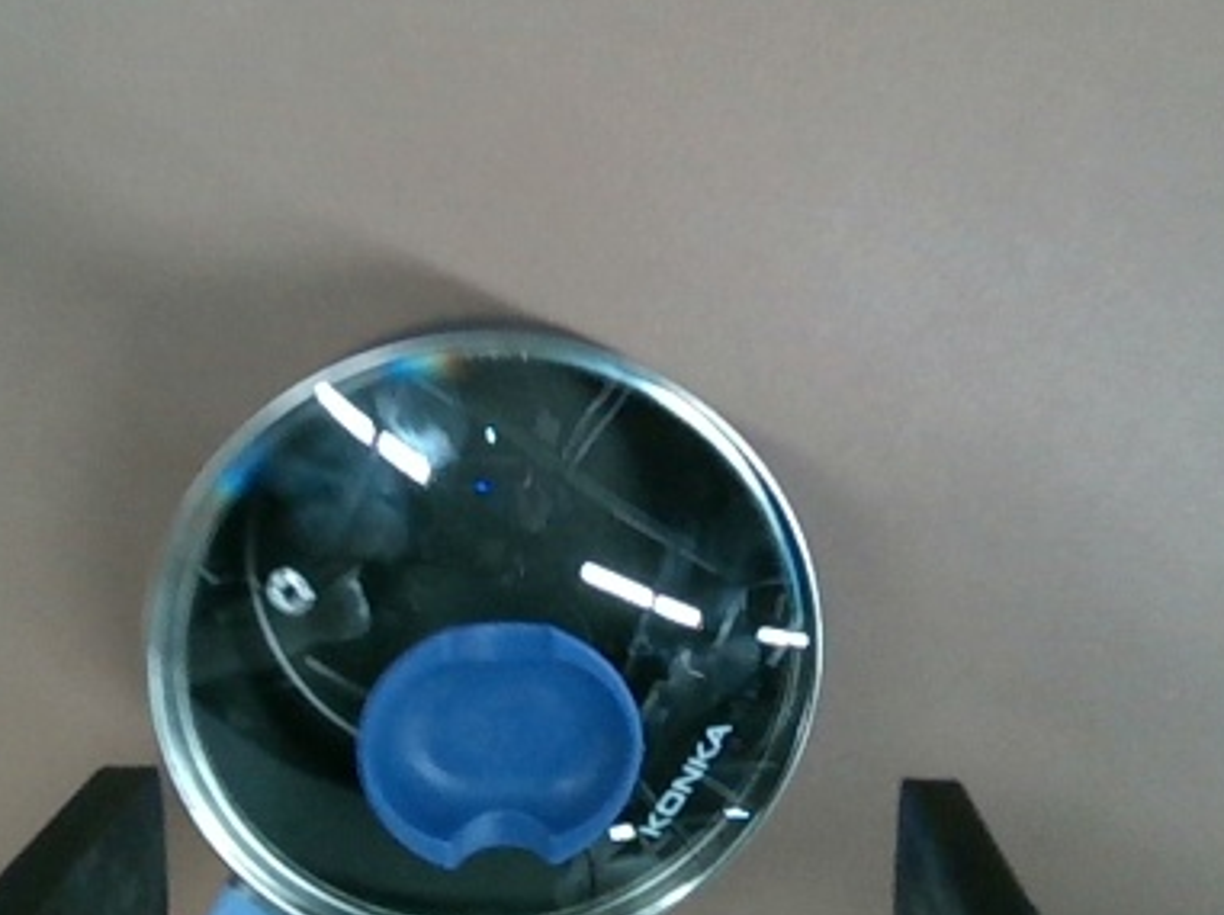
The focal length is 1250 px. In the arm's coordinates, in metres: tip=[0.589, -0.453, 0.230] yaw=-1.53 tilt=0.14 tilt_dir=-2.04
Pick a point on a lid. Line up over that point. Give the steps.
Lid: at (489, 653)
Going straight down, the gripper lands at: (494, 505)
Gap right in the image ≈ -0.003 m
Gap up in the image ≈ -0.010 m
Image right, in the arm's axes = (cos(yaw), sin(yaw)) = (cos(-1.53), sin(-1.53)) = (0.041, -0.999)
Image up, in the arm's axes = (-sin(yaw), cos(yaw)) = (0.999, 0.041)
Move = gap right · image right + gap up · image up = -0.003 · (0.041, -0.999) + (-0.010) · (0.999, 0.041) = (-0.010, 0.003) m
New position = tip + move = (0.589, -0.453) + (-0.010, 0.003) = (0.579, -0.450) m
Length of the move = √((-0.010)² + 0.003²) = 0.010 m
Already lined up (within 0.02 m)? 0.010 < 0.02, so yes
